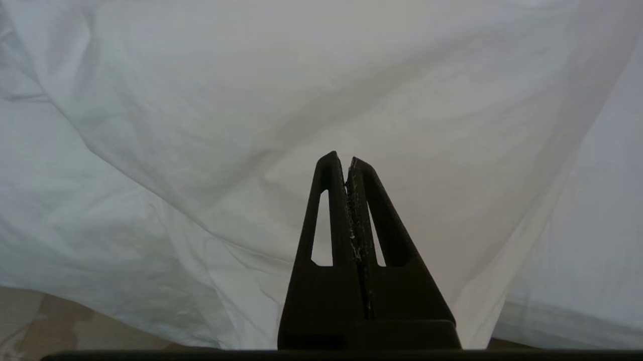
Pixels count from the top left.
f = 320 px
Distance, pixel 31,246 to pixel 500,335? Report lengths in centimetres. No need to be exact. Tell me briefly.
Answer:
The distance from pixel 31,246 to pixel 500,335 is 51 centimeters.
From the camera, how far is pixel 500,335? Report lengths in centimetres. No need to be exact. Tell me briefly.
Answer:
Relative to the camera, pixel 500,335 sits at a depth of 36 centimeters.
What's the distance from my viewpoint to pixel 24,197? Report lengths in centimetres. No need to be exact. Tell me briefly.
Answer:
In this image, the depth of pixel 24,197 is roughly 32 centimeters.
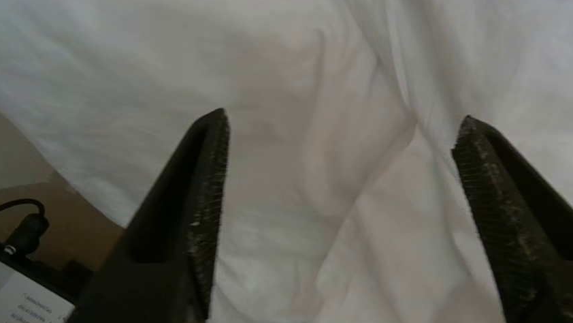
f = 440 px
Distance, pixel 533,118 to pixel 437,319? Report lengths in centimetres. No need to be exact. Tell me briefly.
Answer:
The distance from pixel 533,118 to pixel 437,319 is 14 centimeters.
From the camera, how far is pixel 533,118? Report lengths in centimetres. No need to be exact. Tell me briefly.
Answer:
Relative to the camera, pixel 533,118 sits at a depth of 18 centimeters.
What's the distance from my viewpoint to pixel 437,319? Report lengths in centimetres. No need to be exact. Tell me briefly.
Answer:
In this image, the depth of pixel 437,319 is roughly 26 centimeters.
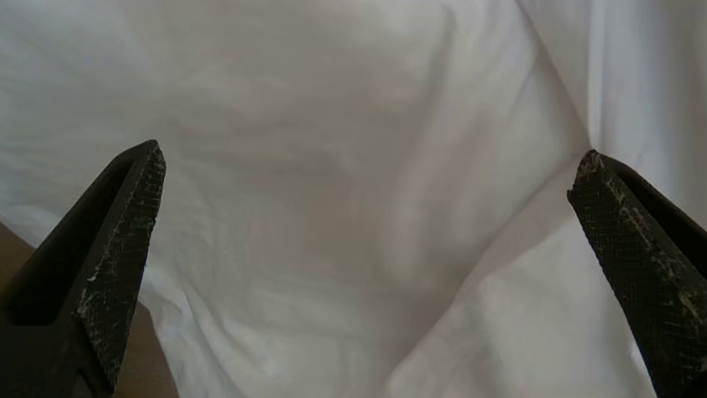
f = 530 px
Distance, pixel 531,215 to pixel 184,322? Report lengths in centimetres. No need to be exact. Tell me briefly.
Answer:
The distance from pixel 531,215 to pixel 184,322 is 19 centimeters.
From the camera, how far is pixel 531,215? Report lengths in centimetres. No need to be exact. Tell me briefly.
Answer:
Relative to the camera, pixel 531,215 sits at a depth of 18 centimeters.
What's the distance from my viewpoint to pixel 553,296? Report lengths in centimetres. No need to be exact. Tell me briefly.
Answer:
In this image, the depth of pixel 553,296 is roughly 19 centimeters.
